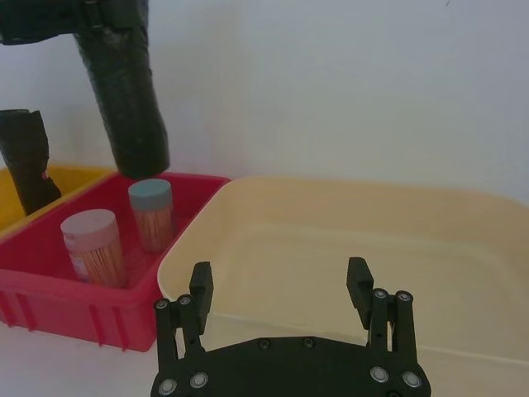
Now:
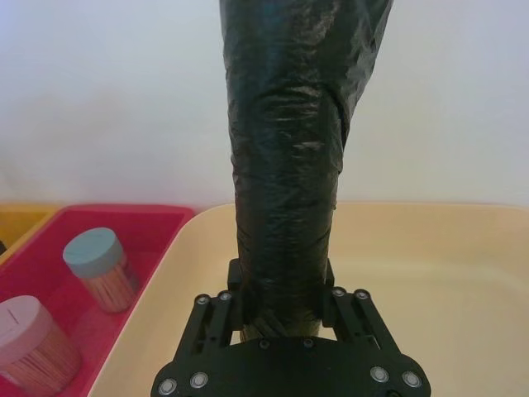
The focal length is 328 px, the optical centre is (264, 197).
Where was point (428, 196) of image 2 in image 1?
[421, 183]
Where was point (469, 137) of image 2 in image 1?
[453, 135]
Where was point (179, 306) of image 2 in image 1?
[215, 244]
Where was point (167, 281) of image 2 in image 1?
[211, 218]
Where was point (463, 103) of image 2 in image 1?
[448, 107]
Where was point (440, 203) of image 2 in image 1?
[429, 187]
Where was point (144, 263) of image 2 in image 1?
[179, 223]
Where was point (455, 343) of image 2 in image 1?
[439, 291]
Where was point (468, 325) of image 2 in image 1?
[449, 281]
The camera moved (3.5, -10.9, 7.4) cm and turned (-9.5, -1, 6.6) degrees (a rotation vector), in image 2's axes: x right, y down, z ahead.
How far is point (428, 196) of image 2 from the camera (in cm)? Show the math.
Match in image 1: (421, 183)
Lens distortion: small
With the camera's turn undone = (421, 183) rotated by (9.5, 1, -6.6) degrees = (426, 108)
Shift in y = 108 − 196 = -88 px
Pixels from centre = 108 − 197 = -89 px
Depth = (focal length × move down − pixels from centre × move ahead) / shift = (328 × (-10.9) − (-89) × 7.4) / (-88) = (-3575.2 − (-658.6)) / (-88) = -2916.6 / (-88) = 33.1 cm
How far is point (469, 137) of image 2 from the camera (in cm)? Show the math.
Match in image 1: (453, 135)
Lens distortion: small
With the camera's turn undone = (453, 135) rotated by (9.5, 1, -6.6) degrees = (459, 52)
Shift in y = 52 − 137 = -85 px
Pixels from centre = 52 − 197 = -145 px
Depth = (focal length × move down − pixels from centre × move ahead) / shift = (328 × (-10.9) − (-145) × 7.4) / (-85) = (-3575.2 − (-1073)) / (-85) = -2502.2 / (-85) = 29.4 cm
